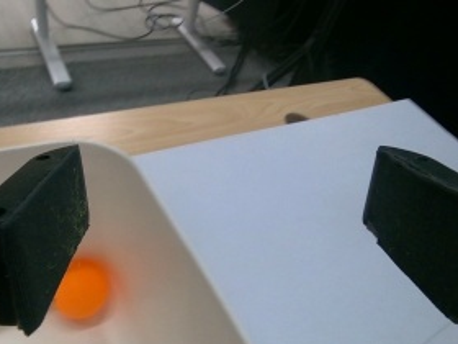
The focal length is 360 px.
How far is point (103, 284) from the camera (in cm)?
26.6
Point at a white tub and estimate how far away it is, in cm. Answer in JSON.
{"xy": [185, 262], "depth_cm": 16.3}
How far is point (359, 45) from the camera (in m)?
1.521
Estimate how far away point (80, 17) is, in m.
1.876
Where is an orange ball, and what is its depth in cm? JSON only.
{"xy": [82, 289], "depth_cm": 26.1}
